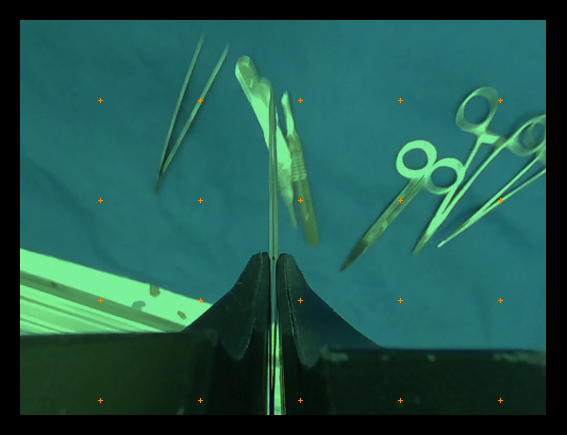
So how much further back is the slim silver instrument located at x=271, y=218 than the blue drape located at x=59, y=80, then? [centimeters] 5.6
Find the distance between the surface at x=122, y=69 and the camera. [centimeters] 27.9
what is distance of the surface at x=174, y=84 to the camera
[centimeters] 28.4
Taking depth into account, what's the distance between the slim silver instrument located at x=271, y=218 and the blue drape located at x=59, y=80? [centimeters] 18.4
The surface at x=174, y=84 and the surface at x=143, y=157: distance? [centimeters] 6.3
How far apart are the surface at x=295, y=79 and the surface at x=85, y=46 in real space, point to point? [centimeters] 14.2
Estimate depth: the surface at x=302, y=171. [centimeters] 31.6
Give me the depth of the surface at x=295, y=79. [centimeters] 28.3
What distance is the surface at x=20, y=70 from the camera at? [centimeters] 28.0
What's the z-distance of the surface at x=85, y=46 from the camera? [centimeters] 27.2
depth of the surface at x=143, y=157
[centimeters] 31.2
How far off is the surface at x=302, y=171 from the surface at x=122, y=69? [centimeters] 14.5
